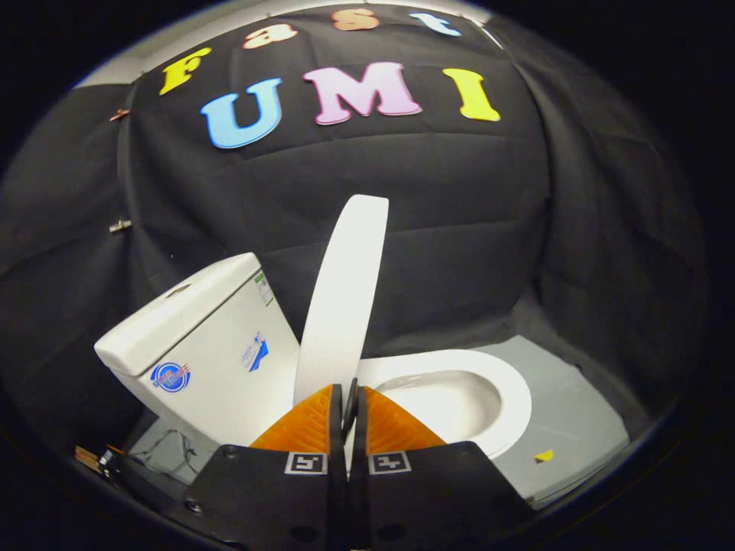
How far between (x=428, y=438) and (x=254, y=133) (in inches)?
36.15

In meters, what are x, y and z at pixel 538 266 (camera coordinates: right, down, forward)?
(0.690, -0.049, 0.840)

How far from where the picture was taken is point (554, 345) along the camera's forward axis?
73.8 cm

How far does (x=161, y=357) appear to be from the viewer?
6.87 inches

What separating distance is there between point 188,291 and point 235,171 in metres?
0.63

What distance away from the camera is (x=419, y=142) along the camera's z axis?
0.66m

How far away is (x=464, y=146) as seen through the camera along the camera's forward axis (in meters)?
0.66

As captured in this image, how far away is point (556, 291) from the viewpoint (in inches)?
30.71

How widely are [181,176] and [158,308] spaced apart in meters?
0.79

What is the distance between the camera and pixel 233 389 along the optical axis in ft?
0.86

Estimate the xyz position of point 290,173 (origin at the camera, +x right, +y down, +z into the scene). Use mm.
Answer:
(-231, -365, 690)

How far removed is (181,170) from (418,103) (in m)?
0.86

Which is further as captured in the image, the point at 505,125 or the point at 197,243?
the point at 197,243

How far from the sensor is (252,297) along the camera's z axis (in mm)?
378

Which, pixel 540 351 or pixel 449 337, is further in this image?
pixel 449 337

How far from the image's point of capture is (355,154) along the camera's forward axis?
2.208 feet

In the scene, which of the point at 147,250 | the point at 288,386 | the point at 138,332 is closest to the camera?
the point at 138,332

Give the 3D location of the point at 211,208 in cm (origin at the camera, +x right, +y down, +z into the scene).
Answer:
(-53.0, -27.4, 71.8)

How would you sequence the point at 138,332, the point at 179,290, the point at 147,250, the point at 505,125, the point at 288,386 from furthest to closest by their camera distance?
1. the point at 147,250
2. the point at 505,125
3. the point at 288,386
4. the point at 179,290
5. the point at 138,332

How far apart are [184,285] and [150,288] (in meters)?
0.80

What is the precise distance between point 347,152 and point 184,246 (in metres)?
0.71

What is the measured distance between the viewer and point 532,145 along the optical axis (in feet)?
2.07

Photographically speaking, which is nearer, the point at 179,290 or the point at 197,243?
the point at 179,290
